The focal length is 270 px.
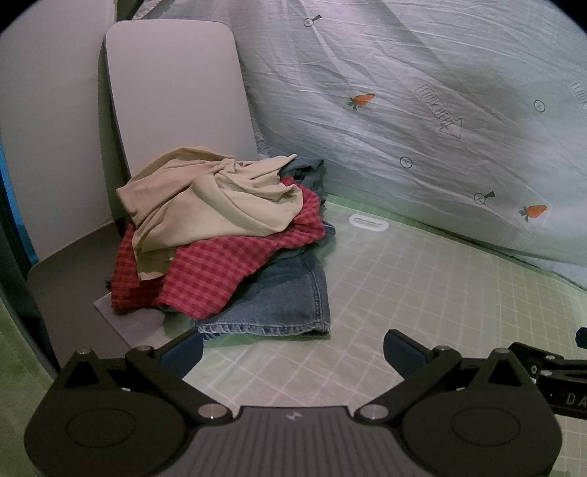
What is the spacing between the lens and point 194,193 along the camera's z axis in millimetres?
455

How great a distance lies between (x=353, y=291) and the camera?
0.452 meters

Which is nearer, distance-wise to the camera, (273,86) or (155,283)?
(155,283)

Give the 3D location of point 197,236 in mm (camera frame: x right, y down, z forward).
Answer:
(-154, -38, 421)

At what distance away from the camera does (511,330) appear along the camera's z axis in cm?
34.2

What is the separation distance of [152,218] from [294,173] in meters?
0.321

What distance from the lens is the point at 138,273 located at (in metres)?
0.423

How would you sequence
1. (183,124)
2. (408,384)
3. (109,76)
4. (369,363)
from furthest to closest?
(183,124) > (109,76) > (369,363) > (408,384)

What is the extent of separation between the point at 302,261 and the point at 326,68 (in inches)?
18.65

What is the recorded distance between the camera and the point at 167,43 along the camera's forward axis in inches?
18.54

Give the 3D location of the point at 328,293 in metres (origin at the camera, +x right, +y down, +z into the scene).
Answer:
(0.059, 0.056, 0.452)

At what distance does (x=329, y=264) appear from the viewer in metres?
0.519

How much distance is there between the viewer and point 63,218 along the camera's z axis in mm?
453

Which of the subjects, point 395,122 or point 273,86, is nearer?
point 395,122

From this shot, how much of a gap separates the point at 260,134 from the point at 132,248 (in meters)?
0.508

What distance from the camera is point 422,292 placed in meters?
0.439

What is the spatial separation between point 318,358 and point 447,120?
0.531 meters

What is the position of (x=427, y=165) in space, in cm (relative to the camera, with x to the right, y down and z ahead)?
(29.8, -21.0, 52.7)

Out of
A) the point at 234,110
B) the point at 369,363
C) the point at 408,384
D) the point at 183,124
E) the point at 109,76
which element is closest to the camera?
the point at 408,384

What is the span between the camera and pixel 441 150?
1.614 feet

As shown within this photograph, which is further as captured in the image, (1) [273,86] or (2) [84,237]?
(1) [273,86]

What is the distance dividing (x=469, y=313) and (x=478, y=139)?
1.163ft

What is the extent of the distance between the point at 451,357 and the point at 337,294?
369mm
